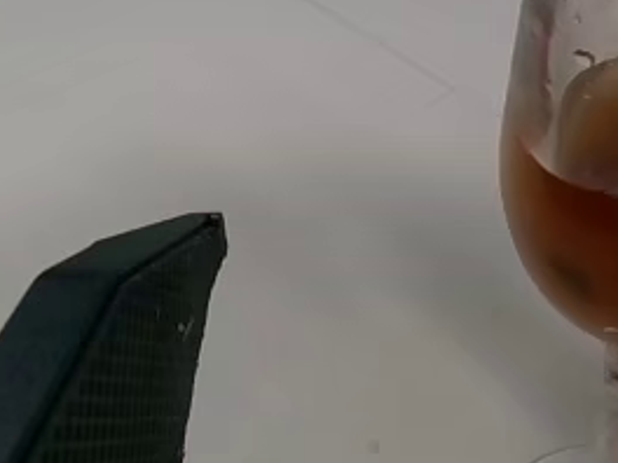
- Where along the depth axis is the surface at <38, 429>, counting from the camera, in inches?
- 2.6 inches
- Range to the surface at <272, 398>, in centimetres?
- 32.0 centimetres
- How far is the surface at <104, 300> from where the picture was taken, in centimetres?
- 7.6 centimetres
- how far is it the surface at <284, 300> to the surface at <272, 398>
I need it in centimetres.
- 5.2 centimetres
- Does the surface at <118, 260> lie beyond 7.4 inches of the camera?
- Nope
